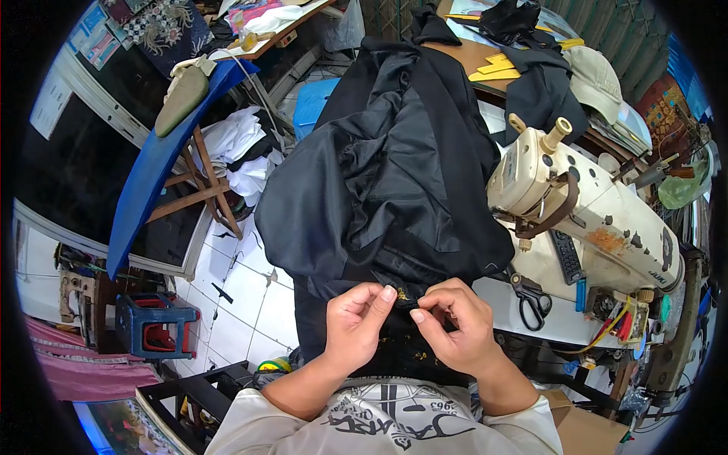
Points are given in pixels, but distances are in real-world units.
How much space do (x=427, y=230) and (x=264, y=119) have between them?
1041mm

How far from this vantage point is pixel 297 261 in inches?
10.84

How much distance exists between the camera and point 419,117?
34.0 cm

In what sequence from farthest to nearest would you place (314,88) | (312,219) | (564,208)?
(314,88), (312,219), (564,208)

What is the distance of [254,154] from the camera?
3.109 feet

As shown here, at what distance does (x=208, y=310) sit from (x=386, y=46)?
1.612 meters

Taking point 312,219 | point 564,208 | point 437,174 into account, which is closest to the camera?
point 564,208

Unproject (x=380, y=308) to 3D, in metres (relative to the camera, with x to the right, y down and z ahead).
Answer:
(0.009, 0.083, 0.232)

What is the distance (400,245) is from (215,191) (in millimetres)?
988

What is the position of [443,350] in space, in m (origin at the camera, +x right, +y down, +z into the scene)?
(0.075, 0.128, 0.212)

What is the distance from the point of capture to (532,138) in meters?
0.170

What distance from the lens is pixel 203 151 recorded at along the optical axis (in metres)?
0.732

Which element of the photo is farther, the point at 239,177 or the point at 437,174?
the point at 239,177

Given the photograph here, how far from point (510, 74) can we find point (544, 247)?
38.2 centimetres

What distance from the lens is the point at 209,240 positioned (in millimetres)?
1285

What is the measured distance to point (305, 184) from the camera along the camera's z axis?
0.877ft

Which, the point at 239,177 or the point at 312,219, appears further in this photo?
the point at 239,177

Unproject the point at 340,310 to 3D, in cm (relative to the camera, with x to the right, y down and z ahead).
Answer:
(-3.2, 8.5, 23.3)

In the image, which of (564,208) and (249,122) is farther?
(249,122)

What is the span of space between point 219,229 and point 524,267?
1594 mm

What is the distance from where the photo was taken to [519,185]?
0.182 meters

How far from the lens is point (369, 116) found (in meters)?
0.365

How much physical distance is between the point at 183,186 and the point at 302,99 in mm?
980
